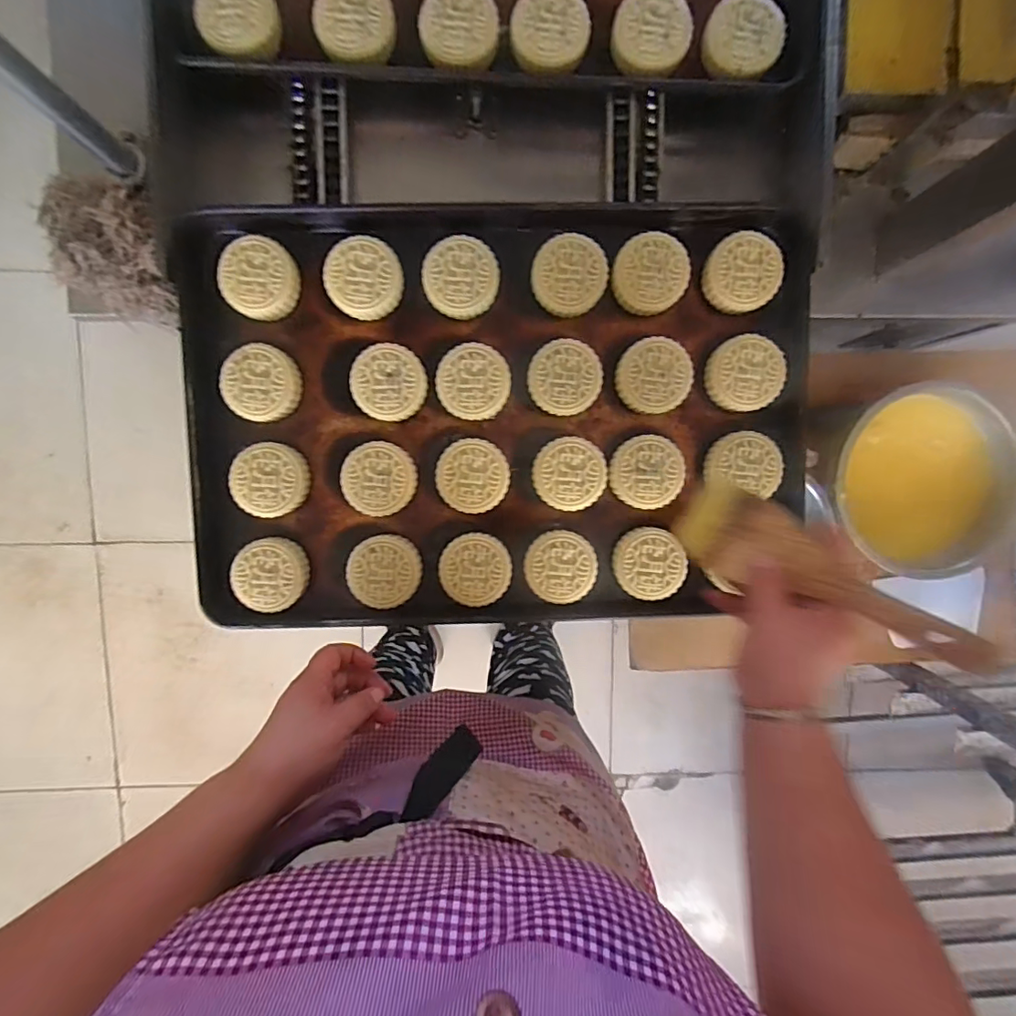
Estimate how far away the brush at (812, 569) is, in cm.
39.8
